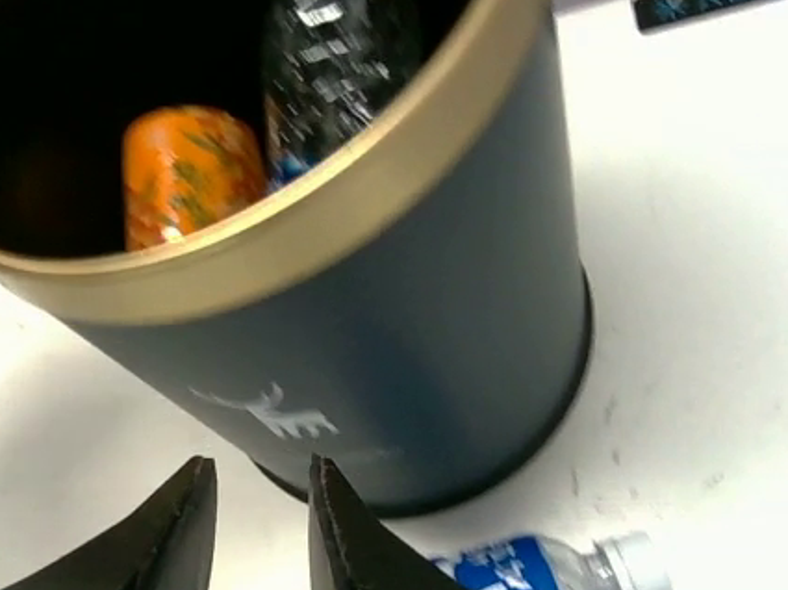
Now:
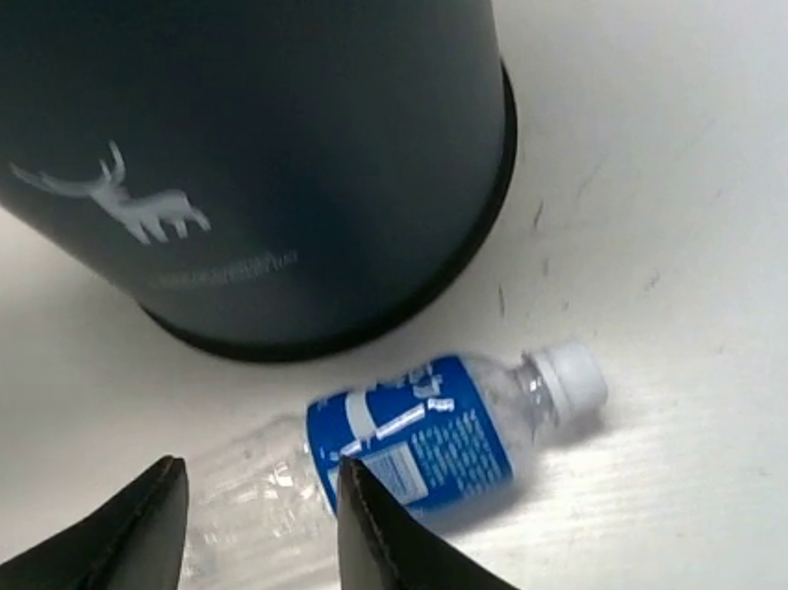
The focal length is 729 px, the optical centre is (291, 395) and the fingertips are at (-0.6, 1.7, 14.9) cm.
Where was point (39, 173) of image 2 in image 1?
[210, 393]
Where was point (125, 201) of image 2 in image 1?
[273, 414]
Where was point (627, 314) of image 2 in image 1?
[691, 507]
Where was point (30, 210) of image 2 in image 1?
[193, 406]
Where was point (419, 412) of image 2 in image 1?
[501, 589]
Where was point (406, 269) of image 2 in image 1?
[488, 453]
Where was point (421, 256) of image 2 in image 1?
[502, 443]
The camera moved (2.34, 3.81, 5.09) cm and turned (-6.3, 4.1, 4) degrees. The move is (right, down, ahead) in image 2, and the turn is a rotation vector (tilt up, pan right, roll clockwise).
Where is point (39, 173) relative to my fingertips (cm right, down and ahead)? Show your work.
In image 1: (210, 393)
Lens distortion: small
Corrected for the turn = (210, 393) rotated by (6.3, -4.1, -4) degrees = (153, 320)
Parallax in y = 320 - 173 = 147 px
Pixels from centre = 320 - 395 = -75 px
Depth = (focal length · move down - pixels from centre · move ahead) / parallax = (729 · 3.81 - (-75) · 5.09) / 147 = (2777.49 - (-381.75)) / 147 = 3159.24 / 147 = 21.5 cm
Right of the camera = (x - centre x) · depth / focal length = (39 - 291) · 21.5 / 729 = -7.4 cm
Down from the camera = (y - centre y) · depth / focal length = (173 - 395) · 21.5 / 729 = -6.5 cm
From the fingertips = (right, down, depth) - fingertips = (-7.4, -6.5, 21.5) - (-0.6, 1.7, 14.9) = (-6.8, -8.2, 6.6) cm
Between the fingers? no
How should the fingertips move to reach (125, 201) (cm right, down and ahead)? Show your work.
In image 1: (273, 414)
Lens distortion: small
Corrected for the turn = (273, 414) rotated by (6.3, -4.1, -4) degrees = (219, 337)
Parallax in y = 337 - 201 = 136 px
Pixels from centre = 337 - 395 = -58 px
Depth = (focal length · move down - pixels from centre · move ahead) / parallax = (729 · 3.81 - (-58) · 5.09) / 136 = (2777.49 - (-295.22)) / 136 = 3072.71 / 136 = 22.6 cm
Right of the camera = (x - centre x) · depth / focal length = (125 - 291) · 22.6 / 729 = -5.1 cm
Down from the camera = (y - centre y) · depth / focal length = (201 - 395) · 22.6 / 729 = -6.0 cm
From the fingertips = (right, down, depth) - fingertips = (-5.1, -6.0, 22.6) - (-0.6, 1.7, 14.9) = (-4.5, -7.7, 7.7) cm
Between the fingers? no
